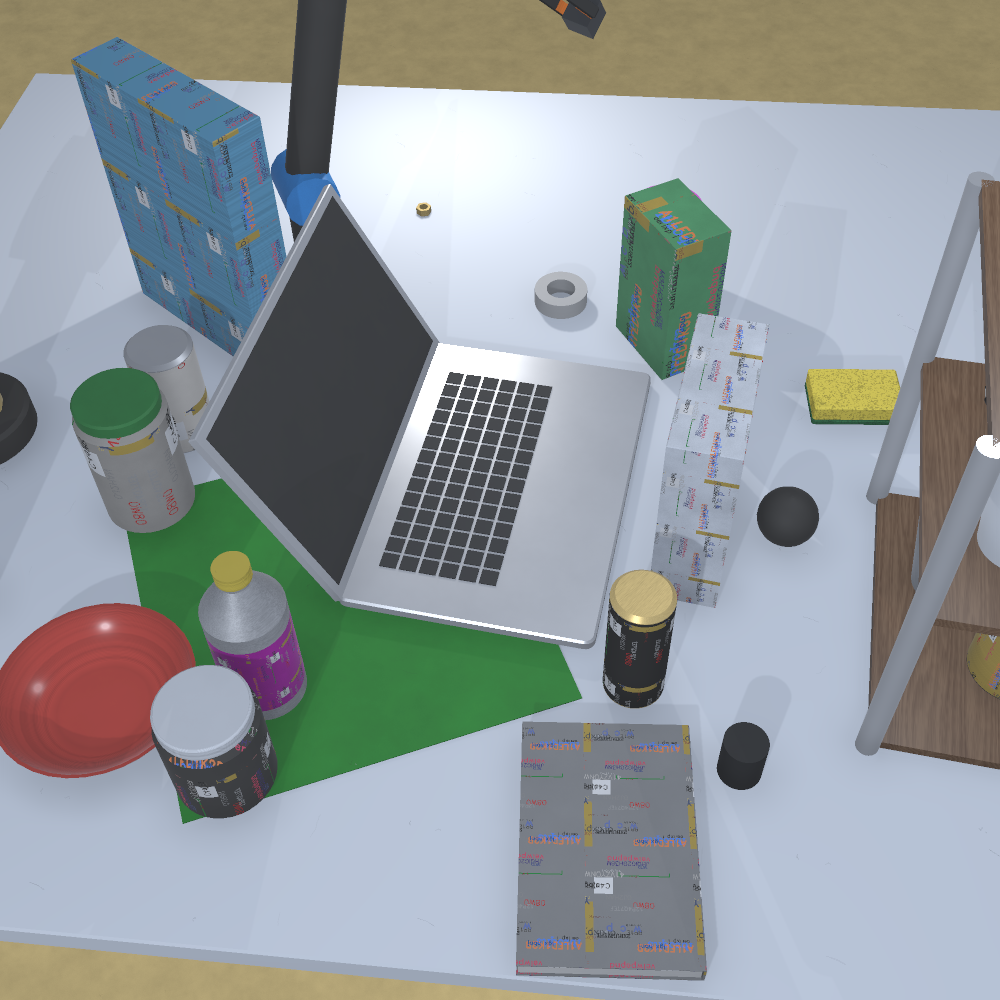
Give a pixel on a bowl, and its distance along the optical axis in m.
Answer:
[88,689], 1.070 m

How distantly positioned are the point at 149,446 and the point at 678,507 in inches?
18.60

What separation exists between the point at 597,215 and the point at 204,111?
21.06 inches

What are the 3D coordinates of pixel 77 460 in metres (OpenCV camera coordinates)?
(-0.429, -0.040, 1.251)

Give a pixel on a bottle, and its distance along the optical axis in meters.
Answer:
(253, 632), 0.960 meters

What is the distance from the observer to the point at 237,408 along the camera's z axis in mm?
1036

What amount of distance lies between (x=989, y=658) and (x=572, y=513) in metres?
0.389

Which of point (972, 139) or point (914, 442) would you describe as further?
point (972, 139)

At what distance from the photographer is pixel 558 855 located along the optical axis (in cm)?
94.8

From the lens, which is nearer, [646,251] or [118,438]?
[118,438]

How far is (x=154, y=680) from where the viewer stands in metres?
1.074

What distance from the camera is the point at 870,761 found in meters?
1.017

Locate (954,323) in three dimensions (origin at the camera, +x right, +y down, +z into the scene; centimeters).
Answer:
(50.1, -19.5, 135.9)

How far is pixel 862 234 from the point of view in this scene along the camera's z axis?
146.3cm

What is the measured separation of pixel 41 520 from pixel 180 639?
240mm

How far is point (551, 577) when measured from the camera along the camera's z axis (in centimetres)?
112.8

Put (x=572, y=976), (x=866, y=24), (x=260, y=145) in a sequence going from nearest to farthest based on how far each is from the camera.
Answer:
(x=572, y=976), (x=260, y=145), (x=866, y=24)

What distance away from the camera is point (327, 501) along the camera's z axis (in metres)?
1.122

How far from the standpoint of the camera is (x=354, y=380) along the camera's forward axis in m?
1.188
